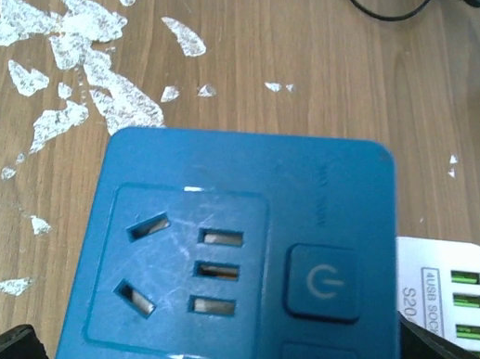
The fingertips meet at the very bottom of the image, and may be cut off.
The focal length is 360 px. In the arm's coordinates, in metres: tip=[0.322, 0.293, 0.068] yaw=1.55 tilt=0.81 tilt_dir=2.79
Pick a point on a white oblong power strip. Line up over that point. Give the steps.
White oblong power strip: pixel (447, 278)
Spot straight below the gripper: (215, 344)
Error right in the picture ~ 0.106 m
Error up in the picture ~ 0.021 m
Picture right, in the arm's axes = (cos(yaw), sin(yaw)) = (cos(1.55), sin(1.55)) = (0.021, 1.000)
Picture up, in the arm's axes = (-sin(yaw), cos(yaw)) = (-1.000, 0.021)
Move = error right * picture right + error up * picture up = 0.106 * (0.021, 1.000) + 0.021 * (-1.000, 0.021) = (-0.019, 0.106) m
Target = tip + move = (0.322, 0.293) + (-0.019, 0.106) = (0.303, 0.399) m
Length of the move = sqrt((-0.019)**2 + 0.106**2) = 0.108 m
Lined up before moving (within 0.02 m)? 0.108 >= 0.02, so no
